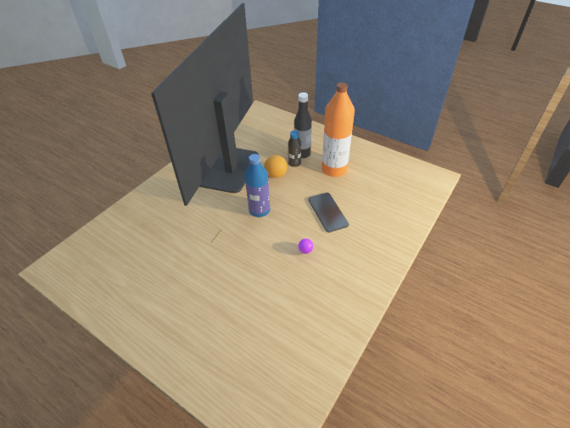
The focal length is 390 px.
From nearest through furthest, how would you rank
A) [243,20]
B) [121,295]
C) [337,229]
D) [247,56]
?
[121,295], [337,229], [243,20], [247,56]

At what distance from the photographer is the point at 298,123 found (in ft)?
4.245

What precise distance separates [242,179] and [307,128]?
0.276 m

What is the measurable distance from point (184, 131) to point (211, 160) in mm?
206

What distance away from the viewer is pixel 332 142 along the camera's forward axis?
1.223 m

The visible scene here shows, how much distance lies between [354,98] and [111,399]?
2052 millimetres

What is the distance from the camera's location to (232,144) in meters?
1.280

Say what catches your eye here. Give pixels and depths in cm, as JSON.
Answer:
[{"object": "phone", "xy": [328, 212], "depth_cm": 119.6}, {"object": "bottle", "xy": [294, 149], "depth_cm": 130.6}]

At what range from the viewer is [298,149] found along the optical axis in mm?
1307

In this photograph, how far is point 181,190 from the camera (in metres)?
1.064

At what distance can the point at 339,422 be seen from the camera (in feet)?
4.521

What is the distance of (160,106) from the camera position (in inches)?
34.88

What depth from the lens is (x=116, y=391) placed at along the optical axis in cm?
147.1

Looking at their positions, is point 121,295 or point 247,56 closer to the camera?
point 121,295

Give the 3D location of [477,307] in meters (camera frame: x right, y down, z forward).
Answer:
(0.828, 0.403, 1.671)

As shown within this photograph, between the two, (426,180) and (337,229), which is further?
(426,180)

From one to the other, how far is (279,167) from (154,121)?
1.736 metres

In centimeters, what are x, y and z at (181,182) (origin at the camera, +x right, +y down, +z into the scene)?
(-27.5, -8.5, 104.6)
